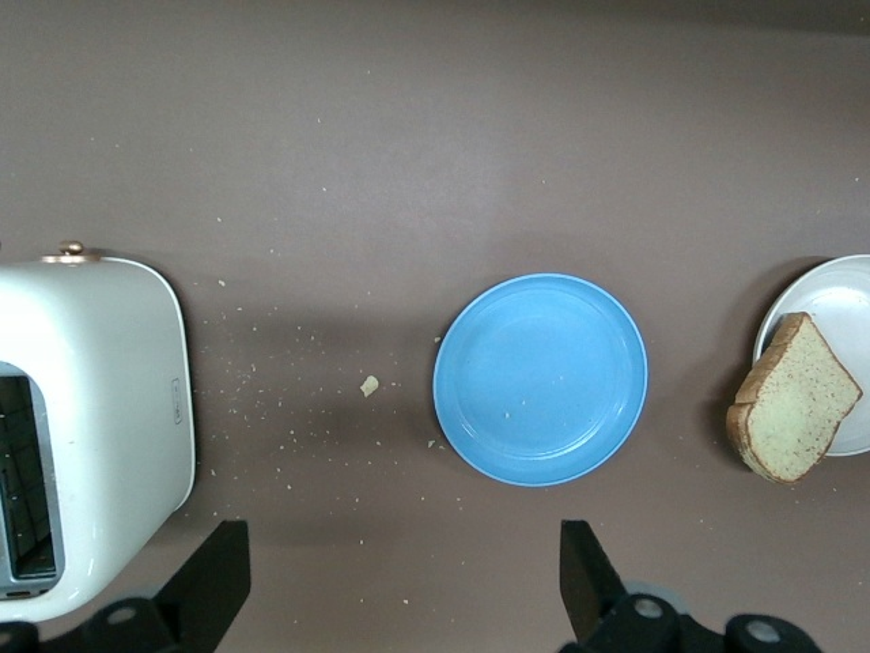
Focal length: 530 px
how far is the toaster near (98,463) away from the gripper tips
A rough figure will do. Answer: About 25 cm from the toaster near (98,463).
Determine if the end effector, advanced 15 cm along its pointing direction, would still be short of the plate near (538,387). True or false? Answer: True.
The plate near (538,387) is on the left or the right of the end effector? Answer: Hmm, right.
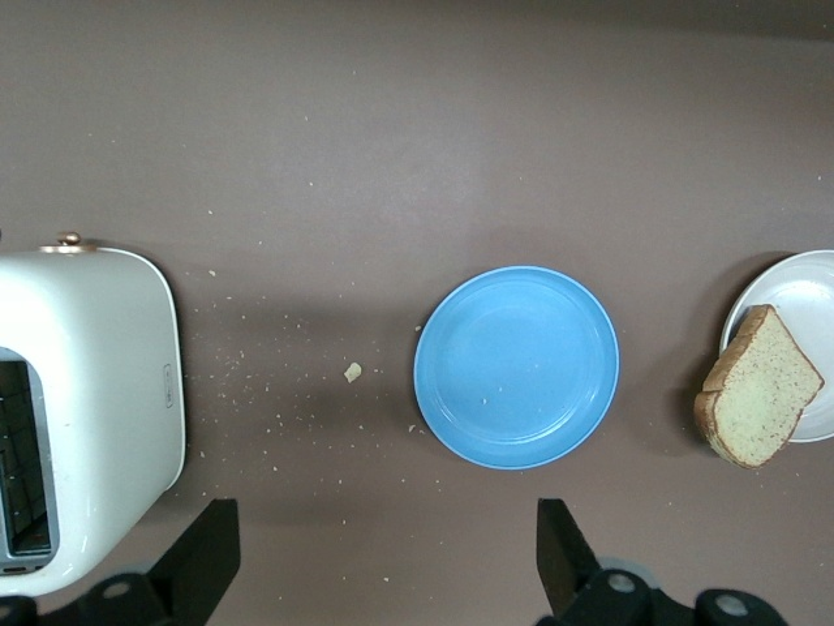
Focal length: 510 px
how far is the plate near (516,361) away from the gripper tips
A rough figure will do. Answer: About 34 cm from the plate near (516,361).
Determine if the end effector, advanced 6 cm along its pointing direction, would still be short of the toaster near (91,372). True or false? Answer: True.
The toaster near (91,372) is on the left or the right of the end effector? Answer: Hmm, left.
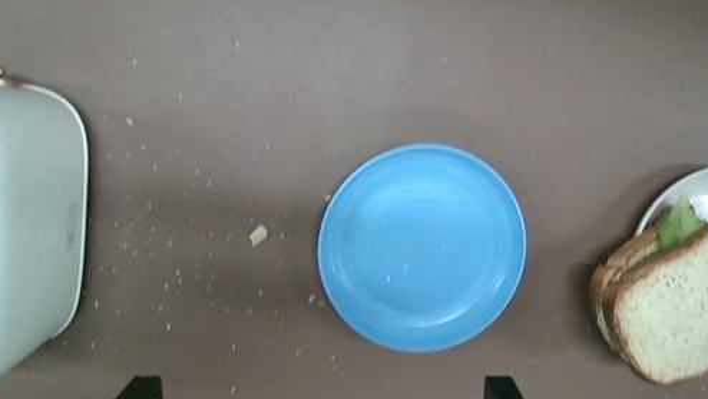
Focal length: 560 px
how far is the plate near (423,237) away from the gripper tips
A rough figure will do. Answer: About 38 cm from the plate near (423,237).
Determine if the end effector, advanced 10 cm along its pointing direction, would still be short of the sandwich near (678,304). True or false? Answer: True.
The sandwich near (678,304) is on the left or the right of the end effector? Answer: Hmm, right.
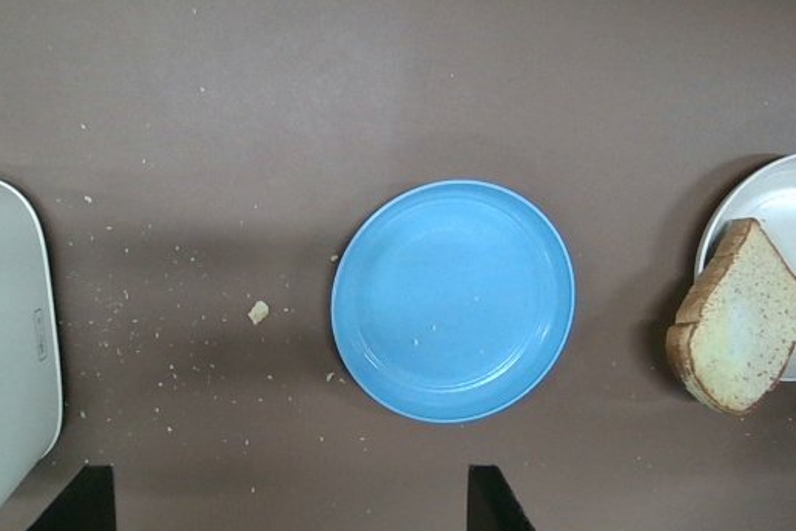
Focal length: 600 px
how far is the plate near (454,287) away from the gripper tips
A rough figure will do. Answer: About 34 cm from the plate near (454,287).
